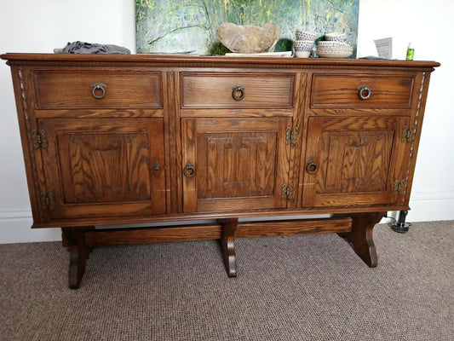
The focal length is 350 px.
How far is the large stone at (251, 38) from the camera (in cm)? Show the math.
Edges: (216, 36), (279, 38)
Real span ≈ 27.9 cm
Span in the image = √((279 - 216)² + (38 - 36)²) = 63 px
Depth = focal length · real span / span in the image = 350 · 27.9 / 63 = 155.0 cm
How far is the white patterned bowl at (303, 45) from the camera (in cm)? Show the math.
Edges: (293, 45), (313, 46)
Real span ≈ 9.4 cm
Span in the image = √((313 - 293)² + (46 - 45)²) = 20 px
Depth = focal length · real span / span in the image = 350 · 9.4 / 20 = 164.5 cm
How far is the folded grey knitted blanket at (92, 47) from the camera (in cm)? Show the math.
Edges: (54, 49), (130, 51)
Real span ≈ 29.1 cm
Span in the image = √((130 - 54)² + (51 - 49)²) = 76 px
Depth = focal length · real span / span in the image = 350 · 29.1 / 76 = 134.0 cm
